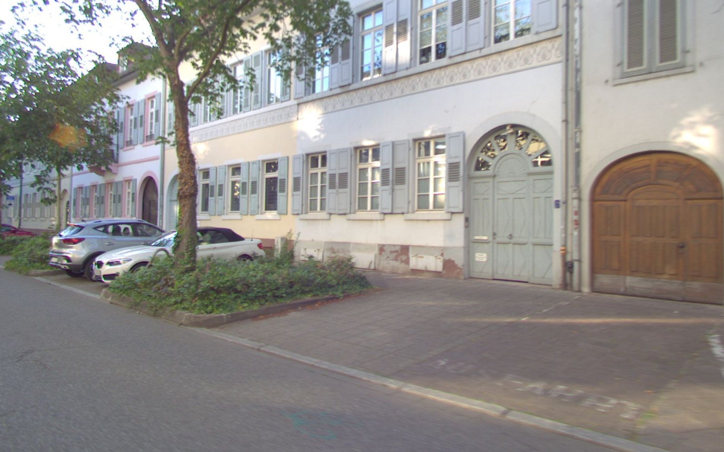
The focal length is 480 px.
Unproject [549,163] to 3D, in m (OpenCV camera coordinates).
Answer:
(4.15, -1.35, 10.68)

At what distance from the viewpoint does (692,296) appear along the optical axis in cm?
882

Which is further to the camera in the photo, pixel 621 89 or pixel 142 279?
pixel 621 89

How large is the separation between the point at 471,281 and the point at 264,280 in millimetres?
4977

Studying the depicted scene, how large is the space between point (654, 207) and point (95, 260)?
1211cm

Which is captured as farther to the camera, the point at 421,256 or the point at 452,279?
the point at 421,256

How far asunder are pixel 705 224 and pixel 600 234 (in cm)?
176

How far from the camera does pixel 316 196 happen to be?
15984mm

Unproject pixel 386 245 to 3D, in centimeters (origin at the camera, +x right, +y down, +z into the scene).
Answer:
(66, 54, 1350)

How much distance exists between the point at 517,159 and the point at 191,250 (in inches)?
297

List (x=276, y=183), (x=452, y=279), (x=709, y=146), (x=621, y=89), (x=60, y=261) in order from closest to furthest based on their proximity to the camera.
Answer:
1. (x=709, y=146)
2. (x=621, y=89)
3. (x=452, y=279)
4. (x=60, y=261)
5. (x=276, y=183)

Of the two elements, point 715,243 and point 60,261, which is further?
point 60,261

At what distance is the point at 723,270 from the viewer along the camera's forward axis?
853 cm

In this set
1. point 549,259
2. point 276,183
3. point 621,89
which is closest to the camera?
point 621,89

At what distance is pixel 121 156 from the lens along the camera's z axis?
87.3ft

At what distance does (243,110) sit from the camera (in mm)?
18434

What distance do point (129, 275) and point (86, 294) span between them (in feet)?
4.55

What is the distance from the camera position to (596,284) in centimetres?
996

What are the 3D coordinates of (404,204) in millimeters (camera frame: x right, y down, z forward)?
(1159, -583, 13037)

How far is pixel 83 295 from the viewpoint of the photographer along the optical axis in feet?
34.6

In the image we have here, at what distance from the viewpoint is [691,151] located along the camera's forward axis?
8855 mm

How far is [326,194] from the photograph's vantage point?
49.8 ft

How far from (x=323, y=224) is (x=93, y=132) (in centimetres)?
883
